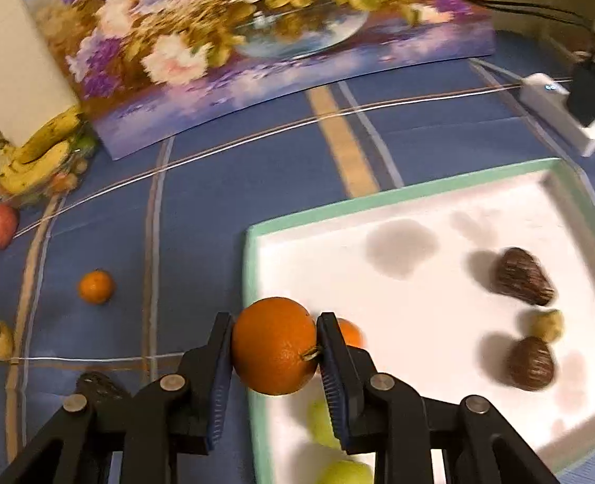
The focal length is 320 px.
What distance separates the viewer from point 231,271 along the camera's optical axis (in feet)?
0.873

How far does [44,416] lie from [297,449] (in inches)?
10.53

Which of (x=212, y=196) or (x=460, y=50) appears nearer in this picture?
(x=212, y=196)

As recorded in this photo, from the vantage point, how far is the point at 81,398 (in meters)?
0.062

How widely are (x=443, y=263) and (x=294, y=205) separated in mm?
136

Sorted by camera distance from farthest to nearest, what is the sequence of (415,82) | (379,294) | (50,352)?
(415,82)
(50,352)
(379,294)

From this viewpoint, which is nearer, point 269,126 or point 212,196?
point 212,196

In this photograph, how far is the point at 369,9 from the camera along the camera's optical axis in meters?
0.311

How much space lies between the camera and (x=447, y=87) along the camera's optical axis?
332 millimetres

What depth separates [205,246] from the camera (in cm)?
28.5

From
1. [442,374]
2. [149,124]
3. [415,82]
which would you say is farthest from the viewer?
[149,124]

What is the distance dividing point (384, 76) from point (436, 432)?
0.401m

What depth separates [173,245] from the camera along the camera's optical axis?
0.968 feet

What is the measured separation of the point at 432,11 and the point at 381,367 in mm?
411

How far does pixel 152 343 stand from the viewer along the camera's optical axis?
24.7 cm

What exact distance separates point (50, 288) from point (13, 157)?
0.886 ft

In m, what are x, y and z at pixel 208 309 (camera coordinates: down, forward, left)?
(0.055, 0.253, 0.072)

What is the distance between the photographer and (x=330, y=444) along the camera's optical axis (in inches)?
6.23

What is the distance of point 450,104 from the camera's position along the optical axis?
314 mm

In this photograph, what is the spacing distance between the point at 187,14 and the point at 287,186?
0.240 meters

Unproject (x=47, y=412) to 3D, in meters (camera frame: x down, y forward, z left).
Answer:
(0.179, 0.223, 0.253)

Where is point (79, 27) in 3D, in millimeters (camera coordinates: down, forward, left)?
(-267, 263, 262)

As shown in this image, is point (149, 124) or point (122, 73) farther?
point (149, 124)
